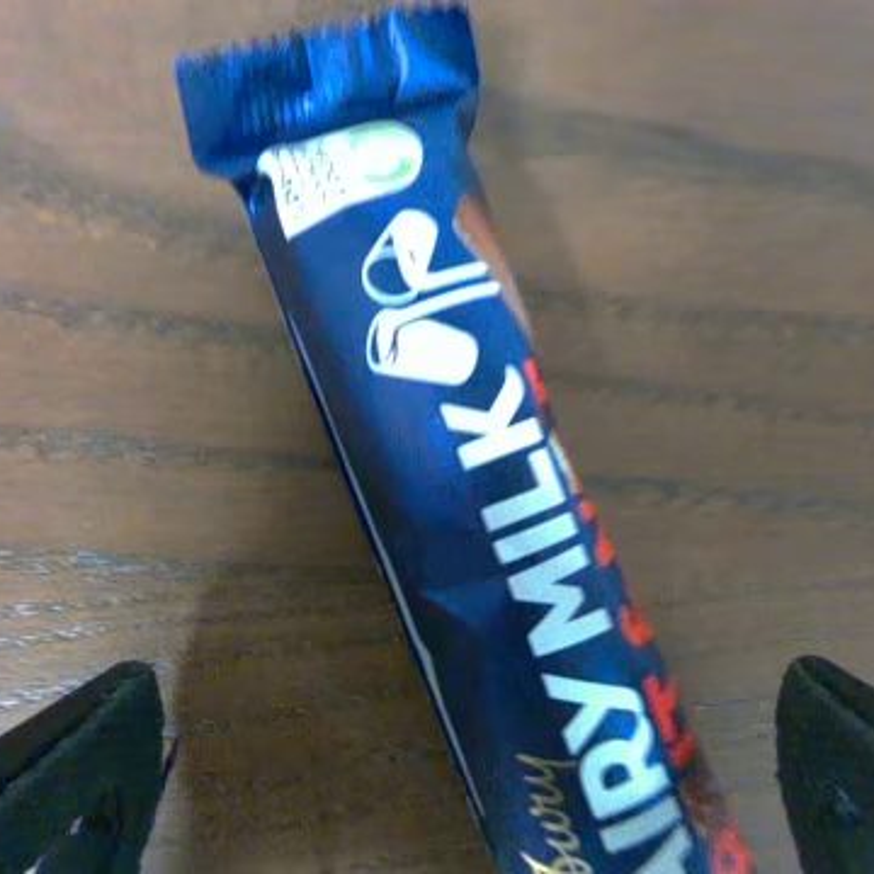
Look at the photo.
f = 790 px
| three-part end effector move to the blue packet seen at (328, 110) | Left 16 millimetres / up 67 millimetres / forward 33 millimetres. |
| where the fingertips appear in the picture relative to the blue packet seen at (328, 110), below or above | Below. |
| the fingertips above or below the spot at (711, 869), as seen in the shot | Above. |
